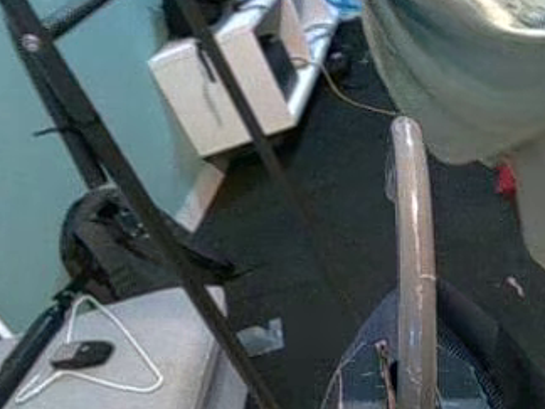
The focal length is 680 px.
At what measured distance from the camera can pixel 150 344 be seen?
1.042m

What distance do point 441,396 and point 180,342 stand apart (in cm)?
96.5

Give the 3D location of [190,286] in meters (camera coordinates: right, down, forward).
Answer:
(-0.068, 0.070, 0.576)

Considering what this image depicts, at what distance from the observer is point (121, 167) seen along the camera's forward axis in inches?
21.60

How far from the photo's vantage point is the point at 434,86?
420mm

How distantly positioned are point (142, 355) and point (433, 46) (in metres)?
0.744

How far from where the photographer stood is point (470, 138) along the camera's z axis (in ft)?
1.413

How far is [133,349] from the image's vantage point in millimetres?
1047

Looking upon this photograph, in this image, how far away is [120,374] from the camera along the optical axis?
3.303 ft

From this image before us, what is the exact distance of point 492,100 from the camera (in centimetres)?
39.4

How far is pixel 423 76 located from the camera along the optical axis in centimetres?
42.5

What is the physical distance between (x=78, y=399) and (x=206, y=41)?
55.0 cm

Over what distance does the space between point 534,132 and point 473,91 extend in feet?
0.142

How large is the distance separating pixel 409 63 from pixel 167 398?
649 mm

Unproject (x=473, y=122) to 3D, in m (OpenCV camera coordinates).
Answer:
(0.124, -0.051, 0.416)

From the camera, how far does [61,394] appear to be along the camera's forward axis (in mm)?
1024

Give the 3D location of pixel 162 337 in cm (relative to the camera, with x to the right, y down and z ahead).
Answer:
(-16.7, 20.3, 104.3)
